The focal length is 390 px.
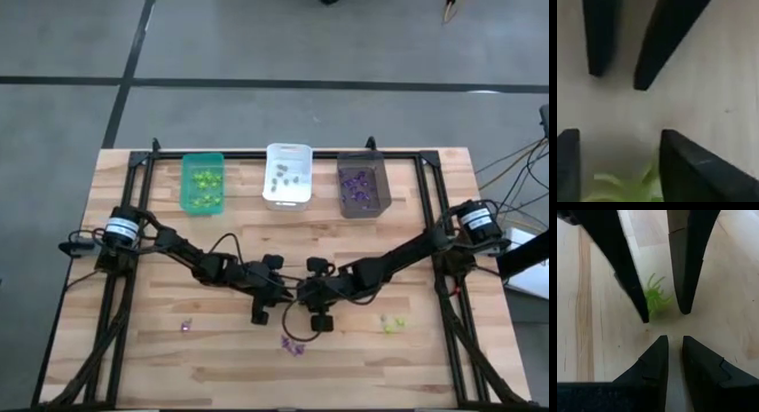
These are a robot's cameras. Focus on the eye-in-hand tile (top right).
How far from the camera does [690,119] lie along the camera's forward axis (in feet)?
0.391

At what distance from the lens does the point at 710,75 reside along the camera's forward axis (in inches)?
4.86

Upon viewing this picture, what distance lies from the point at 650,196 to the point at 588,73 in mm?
40

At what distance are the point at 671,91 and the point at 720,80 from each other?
1.6cm

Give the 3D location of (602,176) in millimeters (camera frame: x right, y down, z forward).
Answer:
(-16, 21, 110)

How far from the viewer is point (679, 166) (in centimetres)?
9.2

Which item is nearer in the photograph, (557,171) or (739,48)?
(557,171)

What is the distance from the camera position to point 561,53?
0.377 ft

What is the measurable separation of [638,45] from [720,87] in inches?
1.10

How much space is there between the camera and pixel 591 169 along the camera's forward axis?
110 mm

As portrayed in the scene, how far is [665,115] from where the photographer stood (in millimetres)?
118

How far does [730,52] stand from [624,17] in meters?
0.035

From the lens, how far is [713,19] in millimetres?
128

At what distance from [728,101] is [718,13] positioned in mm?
29

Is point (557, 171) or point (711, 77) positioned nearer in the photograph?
point (557, 171)

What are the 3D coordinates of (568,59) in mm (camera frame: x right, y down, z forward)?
(-27, -13, 115)

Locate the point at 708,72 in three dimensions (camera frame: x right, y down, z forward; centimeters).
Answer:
(1.5, -0.9, 12.4)

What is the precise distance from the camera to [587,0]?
9.7 centimetres

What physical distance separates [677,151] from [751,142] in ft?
0.119

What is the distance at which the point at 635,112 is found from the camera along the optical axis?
116 millimetres

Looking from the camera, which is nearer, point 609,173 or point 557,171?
point 557,171
